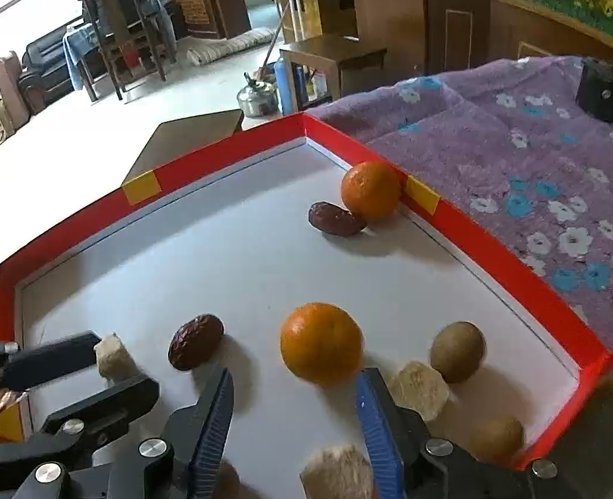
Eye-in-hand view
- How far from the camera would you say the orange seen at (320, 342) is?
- It's 132 millimeters away.
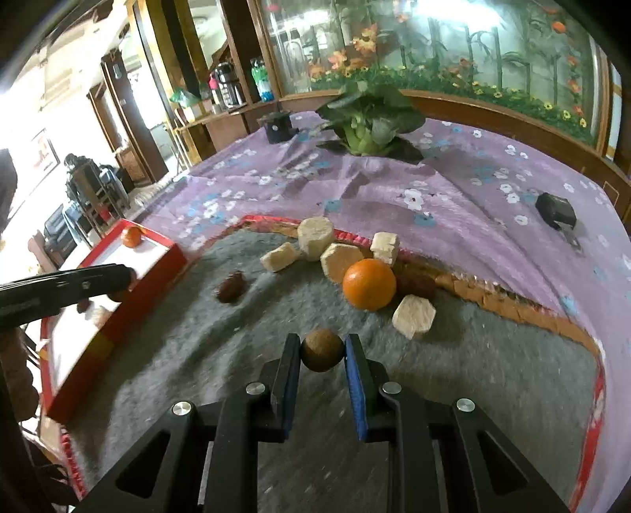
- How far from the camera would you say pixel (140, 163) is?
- It's 2661 millimeters away.
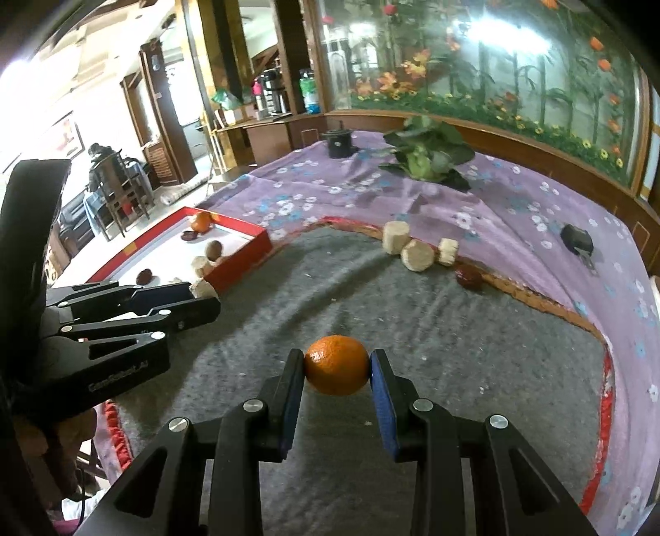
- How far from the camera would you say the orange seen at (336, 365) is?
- It's 111 millimeters away.
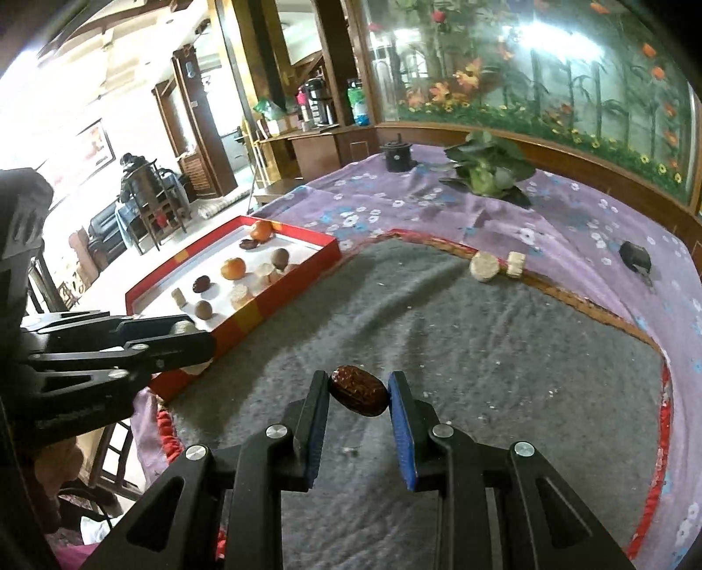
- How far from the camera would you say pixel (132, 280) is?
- It's 2150 millimeters away.
